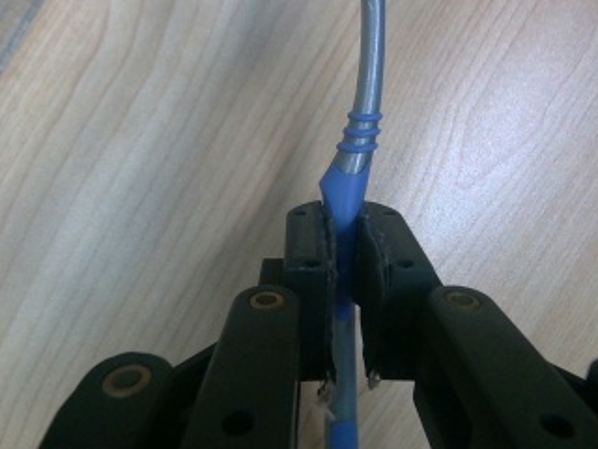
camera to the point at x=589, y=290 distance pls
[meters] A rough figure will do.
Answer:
Along the camera's viewing axis, the point at x=589, y=290 is 0.14 m out.
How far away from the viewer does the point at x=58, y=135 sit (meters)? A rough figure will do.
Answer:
The point at x=58, y=135 sits 0.14 m from the camera.
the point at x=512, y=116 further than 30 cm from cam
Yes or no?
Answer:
No
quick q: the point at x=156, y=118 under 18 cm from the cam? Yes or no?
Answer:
Yes
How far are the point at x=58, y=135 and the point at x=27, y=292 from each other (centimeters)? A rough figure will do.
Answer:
The estimated distance from the point at x=27, y=292 to the point at x=58, y=135 is 5 cm.
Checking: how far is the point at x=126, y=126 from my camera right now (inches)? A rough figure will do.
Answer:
The point at x=126, y=126 sits 5 in from the camera.
